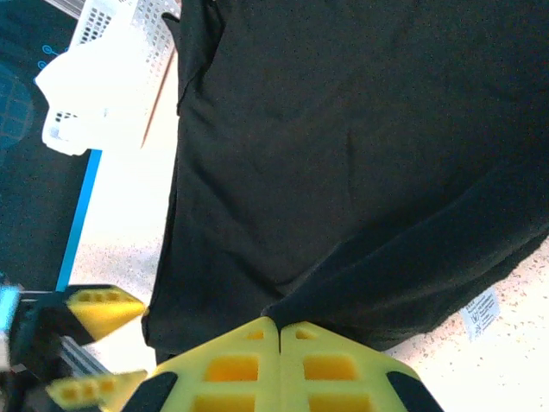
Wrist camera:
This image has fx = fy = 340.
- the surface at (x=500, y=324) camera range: 23.3 cm
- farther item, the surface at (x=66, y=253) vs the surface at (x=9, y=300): the surface at (x=66, y=253)
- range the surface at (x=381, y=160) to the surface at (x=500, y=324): 16.1 cm
